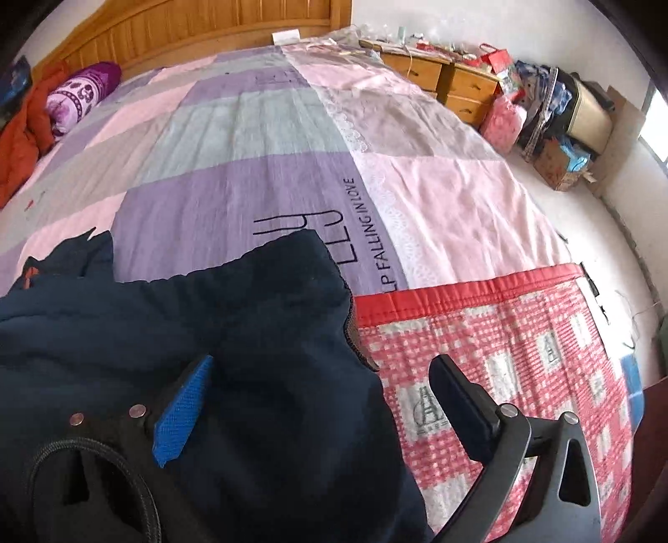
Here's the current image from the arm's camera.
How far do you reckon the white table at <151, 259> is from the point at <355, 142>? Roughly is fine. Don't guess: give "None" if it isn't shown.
None
Locate the red checked blanket and estimate the distance from the camera (mm). Don't guess: give "None" if it isn't shown.
<521, 355>, 177 mm
Estimate, in the real 3D scene, the distance from the point at <482, 420> to the point at <347, 259>. Roughly is fine.
I get 166 mm.
